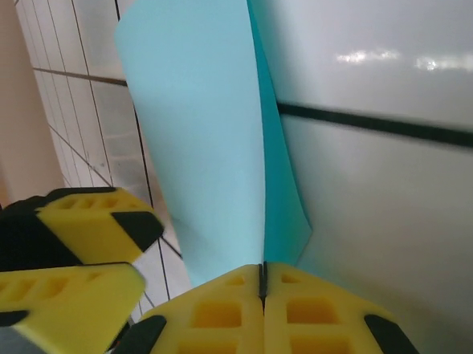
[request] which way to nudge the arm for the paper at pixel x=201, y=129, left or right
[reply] Left.
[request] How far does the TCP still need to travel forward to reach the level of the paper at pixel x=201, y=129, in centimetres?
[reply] 5.4 cm.
